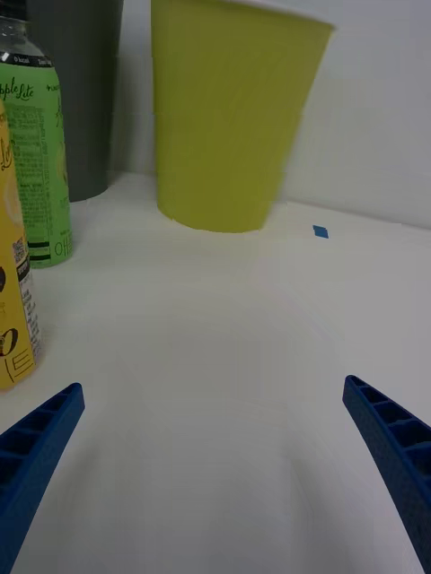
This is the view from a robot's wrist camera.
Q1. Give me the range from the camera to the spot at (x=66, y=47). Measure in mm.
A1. It's 356 mm away.

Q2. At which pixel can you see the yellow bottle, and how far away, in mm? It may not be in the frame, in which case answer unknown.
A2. (x=14, y=295), 187 mm

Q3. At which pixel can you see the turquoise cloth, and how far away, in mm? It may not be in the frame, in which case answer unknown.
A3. unknown

